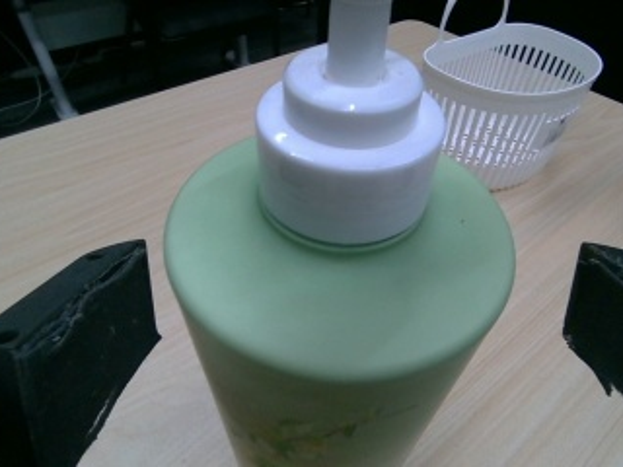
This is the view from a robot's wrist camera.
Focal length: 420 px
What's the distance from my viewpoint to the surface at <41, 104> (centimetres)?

about 162.8 centimetres

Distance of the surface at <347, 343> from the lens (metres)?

about 0.077 metres

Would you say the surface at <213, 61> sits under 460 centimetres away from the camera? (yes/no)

yes

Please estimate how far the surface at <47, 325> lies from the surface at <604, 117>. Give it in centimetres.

about 59.3 centimetres

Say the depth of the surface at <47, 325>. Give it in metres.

about 0.063 metres

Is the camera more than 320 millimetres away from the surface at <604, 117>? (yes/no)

yes

